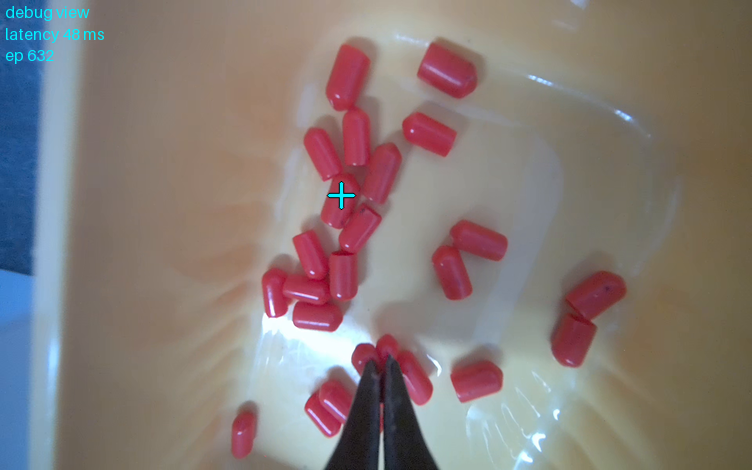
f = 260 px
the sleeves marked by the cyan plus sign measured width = 1.1 cm.
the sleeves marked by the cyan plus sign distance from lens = 9.7 cm.
